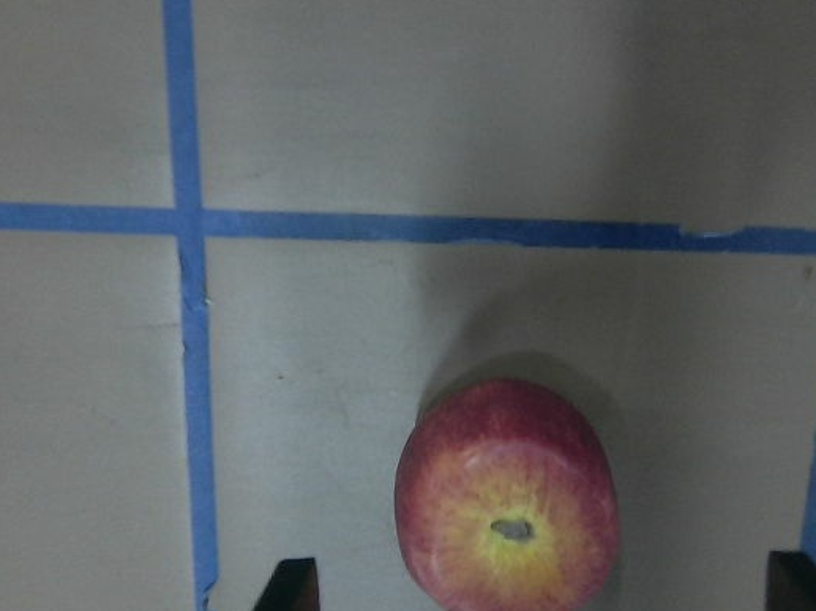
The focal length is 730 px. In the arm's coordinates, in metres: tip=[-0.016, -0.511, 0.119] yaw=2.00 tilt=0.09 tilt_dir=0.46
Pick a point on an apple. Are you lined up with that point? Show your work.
Apple: pixel (505, 498)
Going straight down, the gripper lands at: (522, 458)
Gap right in the picture ≈ -0.005 m
Gap up in the picture ≈ -0.012 m
Picture right, in the arm's axes = (cos(yaw), sin(yaw)) = (cos(2.00), sin(2.00)) = (-0.416, 0.909)
Picture up, in the arm's axes = (-sin(yaw), cos(yaw)) = (-0.909, -0.416)
Move = gap right × picture right + gap up × picture up = -0.005 × (-0.416, 0.909) + (-0.012) × (-0.909, -0.416) = (0.013, 0.000) m
Target = tip + move = (-0.016, -0.511) + (0.013, 0.000) = (-0.003, -0.511) m
Length of the move = √(0.013² + 0.000²) = 0.013 m
Lined up (within 0.02 m)? 0.013 < 0.02, so yes
